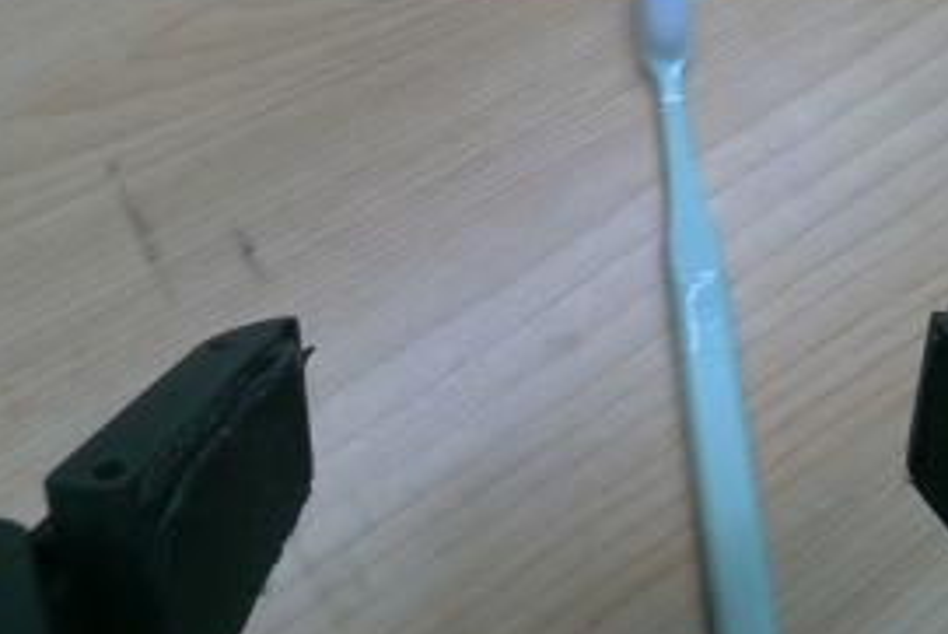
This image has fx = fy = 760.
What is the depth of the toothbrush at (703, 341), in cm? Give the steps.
Real size: about 1.4 cm
Endpoints: (675, 346), (734, 337)
Size in the image = sqrt((734 - 675)^2 + (346 - 337)^2) = 60 px
Depth = focal length * real size / size in the image = 760 * 1.4 / 60 = 17.7 cm
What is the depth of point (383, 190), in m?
0.187
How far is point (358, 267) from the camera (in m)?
0.183
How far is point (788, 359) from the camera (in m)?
0.177
